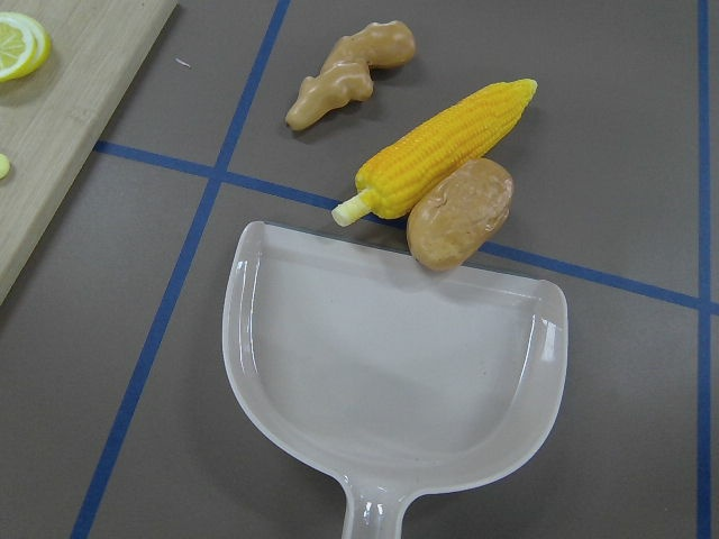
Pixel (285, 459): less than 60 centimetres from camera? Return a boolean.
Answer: True
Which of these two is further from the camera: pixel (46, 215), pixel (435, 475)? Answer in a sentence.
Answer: When pixel (46, 215) and pixel (435, 475) are compared by camera distance, the farther is pixel (46, 215).
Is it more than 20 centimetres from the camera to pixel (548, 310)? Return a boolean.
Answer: True
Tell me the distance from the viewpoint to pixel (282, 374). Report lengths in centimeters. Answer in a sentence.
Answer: Judging by eye, pixel (282, 374) is 35.7 centimetres from the camera.
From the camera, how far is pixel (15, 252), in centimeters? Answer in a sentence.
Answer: Relative to the camera, pixel (15, 252) sits at a depth of 35.5 centimetres.
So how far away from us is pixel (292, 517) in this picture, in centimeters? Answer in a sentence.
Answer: The scene depth at pixel (292, 517) is 32.9 centimetres.
